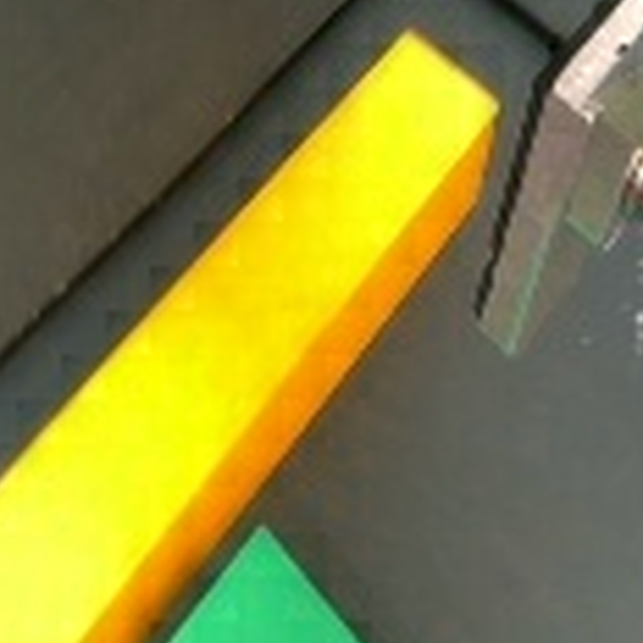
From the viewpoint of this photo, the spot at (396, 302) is 279 millimeters away.
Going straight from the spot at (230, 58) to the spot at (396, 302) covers 87 millimeters.
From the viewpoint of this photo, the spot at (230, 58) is 299 millimeters away.
